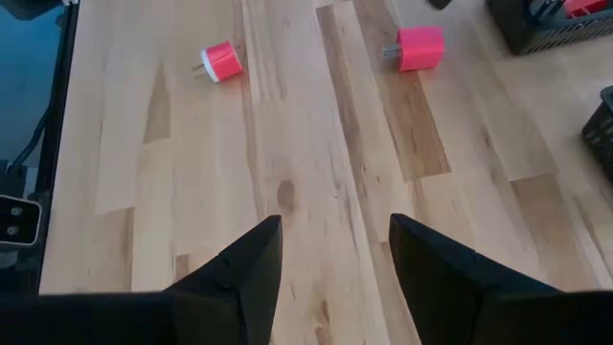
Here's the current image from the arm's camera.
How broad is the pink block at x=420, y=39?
1.6 inches

